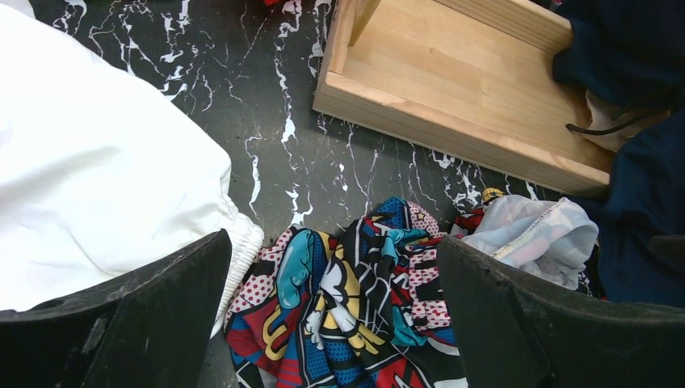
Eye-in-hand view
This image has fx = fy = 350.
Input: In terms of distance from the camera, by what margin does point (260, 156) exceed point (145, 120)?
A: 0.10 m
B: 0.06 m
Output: B
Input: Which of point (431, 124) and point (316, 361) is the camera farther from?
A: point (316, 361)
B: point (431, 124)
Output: B
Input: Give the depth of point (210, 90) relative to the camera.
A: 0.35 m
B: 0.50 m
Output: A
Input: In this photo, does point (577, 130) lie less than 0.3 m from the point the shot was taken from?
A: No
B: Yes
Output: A
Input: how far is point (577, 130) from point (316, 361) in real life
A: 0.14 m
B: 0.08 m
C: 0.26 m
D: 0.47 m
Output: D
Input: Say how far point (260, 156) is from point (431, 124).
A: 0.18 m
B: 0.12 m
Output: A
